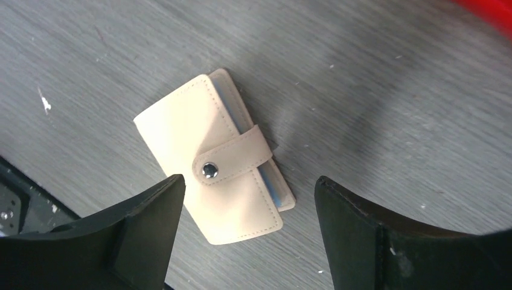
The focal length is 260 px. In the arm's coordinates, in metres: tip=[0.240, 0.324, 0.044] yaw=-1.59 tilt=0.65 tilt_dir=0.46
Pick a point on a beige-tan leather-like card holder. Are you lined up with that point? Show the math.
Beige-tan leather-like card holder: at (205, 140)
Going straight down, the gripper lands at: (251, 175)
Gap right in the picture ~ -0.029 m
Gap up in the picture ~ 0.019 m
Picture right, in the arm's axes = (cos(yaw), sin(yaw)) = (cos(-1.59), sin(-1.59)) = (-0.019, -1.000)
Picture up, in the arm's axes = (-sin(yaw), cos(yaw)) = (1.000, -0.019)
Move = gap right * picture right + gap up * picture up = -0.029 * (-0.019, -1.000) + 0.019 * (1.000, -0.019) = (0.020, 0.029) m
New position = tip + move = (0.240, 0.324) + (0.020, 0.029) = (0.260, 0.353) m
Distance to move = sqrt(0.020**2 + 0.029**2) = 0.035 m
Lined up (within 0.02 m)? 0.035 >= 0.02, so no
